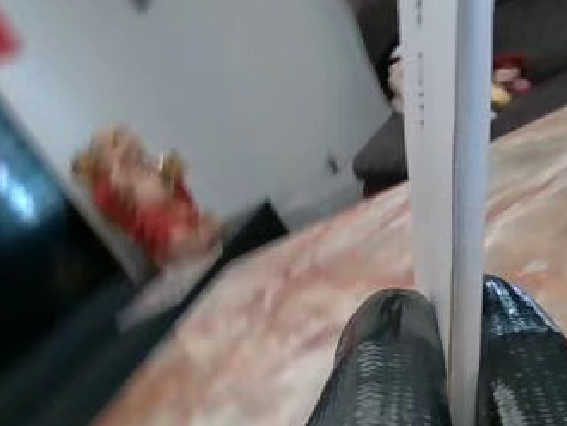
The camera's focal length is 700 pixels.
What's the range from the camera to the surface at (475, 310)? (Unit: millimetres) 70 mm
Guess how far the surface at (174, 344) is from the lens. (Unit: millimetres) 745 mm
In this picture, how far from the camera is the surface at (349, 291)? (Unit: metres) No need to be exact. 0.59 m
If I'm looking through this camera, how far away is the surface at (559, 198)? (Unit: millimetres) 511 mm
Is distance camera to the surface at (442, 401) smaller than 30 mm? nope
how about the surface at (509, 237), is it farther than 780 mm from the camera nope
